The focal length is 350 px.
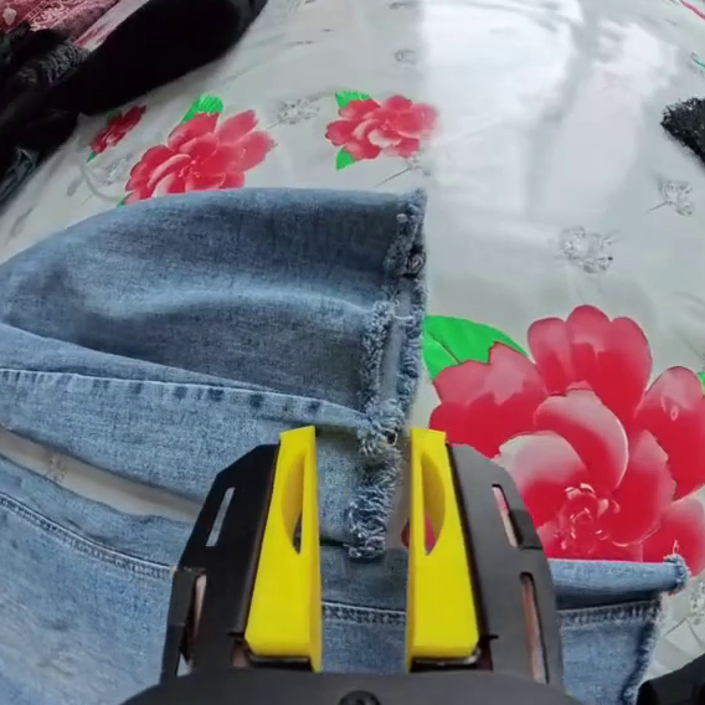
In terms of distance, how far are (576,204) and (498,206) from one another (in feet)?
0.20

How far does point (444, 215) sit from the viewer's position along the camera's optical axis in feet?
0.75

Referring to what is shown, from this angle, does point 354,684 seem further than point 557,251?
No

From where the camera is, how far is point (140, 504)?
19.8 cm

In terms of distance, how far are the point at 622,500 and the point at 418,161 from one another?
0.27 metres

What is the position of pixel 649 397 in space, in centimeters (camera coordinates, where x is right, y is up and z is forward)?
(18.8, -1.6, 17.4)

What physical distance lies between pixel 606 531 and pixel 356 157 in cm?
30.8

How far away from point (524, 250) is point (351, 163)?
0.458ft

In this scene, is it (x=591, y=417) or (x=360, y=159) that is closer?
(x=591, y=417)

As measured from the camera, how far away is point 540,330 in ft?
0.65

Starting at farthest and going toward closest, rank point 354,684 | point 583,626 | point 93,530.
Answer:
1. point 93,530
2. point 583,626
3. point 354,684

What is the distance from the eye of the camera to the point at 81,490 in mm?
213

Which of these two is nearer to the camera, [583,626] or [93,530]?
[583,626]

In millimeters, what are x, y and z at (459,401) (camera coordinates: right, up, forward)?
(62, -27, 195)

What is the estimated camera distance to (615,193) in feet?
0.71

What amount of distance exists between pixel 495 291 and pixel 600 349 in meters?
0.07

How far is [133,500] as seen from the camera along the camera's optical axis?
0.657 ft

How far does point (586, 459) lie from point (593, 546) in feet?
0.18

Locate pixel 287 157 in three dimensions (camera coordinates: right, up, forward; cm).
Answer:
(-5.1, 16.1, 26.6)

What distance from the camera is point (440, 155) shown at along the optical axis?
245mm

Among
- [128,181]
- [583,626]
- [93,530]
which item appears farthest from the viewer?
[128,181]

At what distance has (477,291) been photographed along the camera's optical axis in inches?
8.32

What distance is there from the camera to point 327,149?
0.26 metres
